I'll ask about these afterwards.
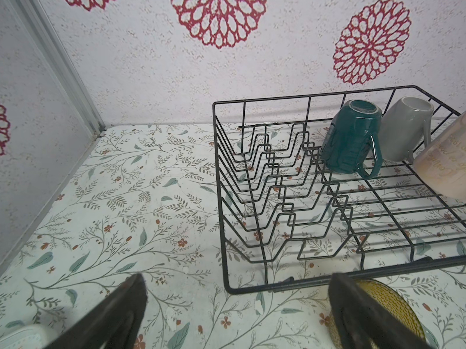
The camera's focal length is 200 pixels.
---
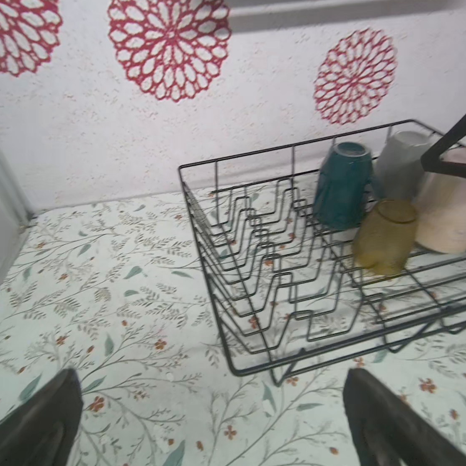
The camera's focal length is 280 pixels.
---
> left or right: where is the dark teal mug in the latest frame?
Right.
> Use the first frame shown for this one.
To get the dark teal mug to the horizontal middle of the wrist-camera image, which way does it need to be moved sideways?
Left.
